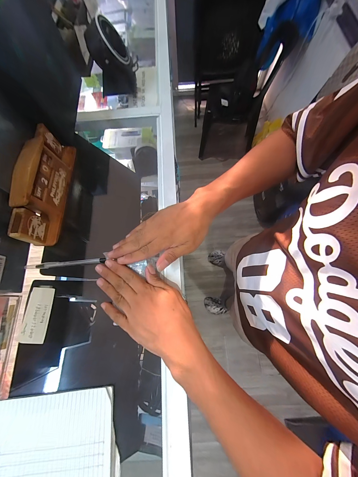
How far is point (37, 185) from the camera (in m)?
0.34
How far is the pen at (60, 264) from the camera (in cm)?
34.4
